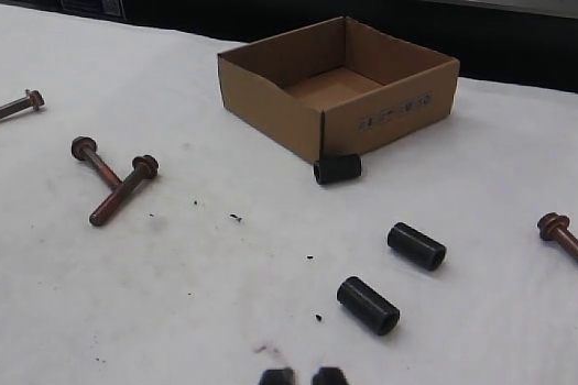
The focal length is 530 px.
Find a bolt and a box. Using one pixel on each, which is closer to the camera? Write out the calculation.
Bolt: at (32, 99), depth ≈ 45.6 cm
Box: at (333, 87), depth ≈ 51.3 cm
Compare the depths: 45.6 < 51.3
Closer: bolt
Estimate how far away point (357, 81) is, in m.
0.52
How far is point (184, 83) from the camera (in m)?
0.50
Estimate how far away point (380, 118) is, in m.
0.41
